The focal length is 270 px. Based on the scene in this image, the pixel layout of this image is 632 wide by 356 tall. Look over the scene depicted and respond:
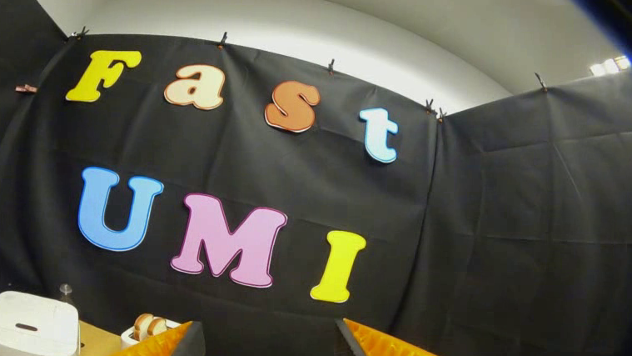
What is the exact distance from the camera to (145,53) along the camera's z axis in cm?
87.7

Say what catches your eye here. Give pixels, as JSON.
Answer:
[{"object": "cooker", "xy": [30, 333]}]

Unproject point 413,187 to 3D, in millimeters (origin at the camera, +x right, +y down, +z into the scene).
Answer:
(442, 38, 1156)

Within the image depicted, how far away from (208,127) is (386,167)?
0.75 metres

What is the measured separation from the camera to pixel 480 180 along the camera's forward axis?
0.98 metres

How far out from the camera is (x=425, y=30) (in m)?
1.86

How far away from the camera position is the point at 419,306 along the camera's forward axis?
3.043ft

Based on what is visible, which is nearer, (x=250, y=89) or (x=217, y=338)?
(x=217, y=338)

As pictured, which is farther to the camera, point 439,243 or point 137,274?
point 439,243

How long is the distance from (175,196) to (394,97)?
112.9cm

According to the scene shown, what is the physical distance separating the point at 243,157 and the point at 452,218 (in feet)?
2.91

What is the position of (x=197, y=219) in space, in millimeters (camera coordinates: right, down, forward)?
(-397, 156, 832)

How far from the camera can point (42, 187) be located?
593 mm

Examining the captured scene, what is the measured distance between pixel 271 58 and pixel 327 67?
0.934 feet

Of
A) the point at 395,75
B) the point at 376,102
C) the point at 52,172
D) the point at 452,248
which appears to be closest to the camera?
the point at 52,172

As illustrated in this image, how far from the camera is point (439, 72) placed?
1761 mm

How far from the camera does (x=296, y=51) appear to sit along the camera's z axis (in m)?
1.28

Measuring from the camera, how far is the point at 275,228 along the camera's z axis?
2.972 feet
